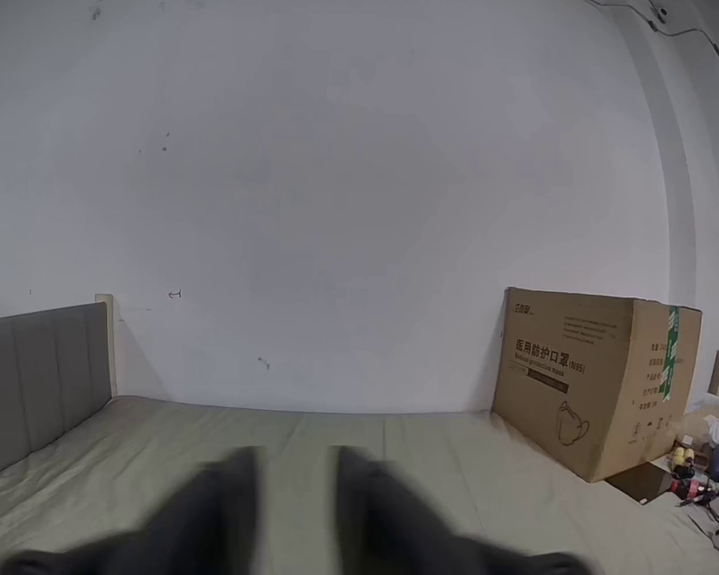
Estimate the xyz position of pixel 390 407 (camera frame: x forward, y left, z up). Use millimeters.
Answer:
(1181, -126, -446)

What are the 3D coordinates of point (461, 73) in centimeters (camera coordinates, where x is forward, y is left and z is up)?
(120.4, -47.8, 91.7)

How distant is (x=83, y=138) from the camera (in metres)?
0.917

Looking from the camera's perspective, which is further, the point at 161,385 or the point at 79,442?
the point at 161,385

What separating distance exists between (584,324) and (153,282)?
1.415 m

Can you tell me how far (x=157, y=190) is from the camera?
998 millimetres

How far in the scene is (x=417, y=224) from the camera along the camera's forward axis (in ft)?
3.872

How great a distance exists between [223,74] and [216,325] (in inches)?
38.52

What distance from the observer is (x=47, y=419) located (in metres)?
0.538

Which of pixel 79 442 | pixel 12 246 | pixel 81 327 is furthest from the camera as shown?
pixel 12 246

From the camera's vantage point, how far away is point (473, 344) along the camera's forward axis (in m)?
1.240

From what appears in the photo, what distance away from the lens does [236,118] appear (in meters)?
1.045

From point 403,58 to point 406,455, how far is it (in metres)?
1.450

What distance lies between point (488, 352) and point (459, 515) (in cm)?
77.7

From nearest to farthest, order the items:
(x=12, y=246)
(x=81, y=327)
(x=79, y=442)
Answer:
(x=79, y=442) < (x=81, y=327) < (x=12, y=246)

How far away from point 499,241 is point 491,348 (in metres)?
0.423

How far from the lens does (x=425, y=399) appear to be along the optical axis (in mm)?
1208

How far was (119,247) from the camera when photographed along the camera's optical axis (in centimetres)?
97.4

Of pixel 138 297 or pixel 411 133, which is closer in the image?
pixel 138 297

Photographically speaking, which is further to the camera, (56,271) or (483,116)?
(483,116)

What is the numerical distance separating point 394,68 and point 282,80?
454 millimetres

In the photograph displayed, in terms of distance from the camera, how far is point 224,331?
41.78 inches

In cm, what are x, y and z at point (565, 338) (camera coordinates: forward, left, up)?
(91.2, -65.8, -14.4)
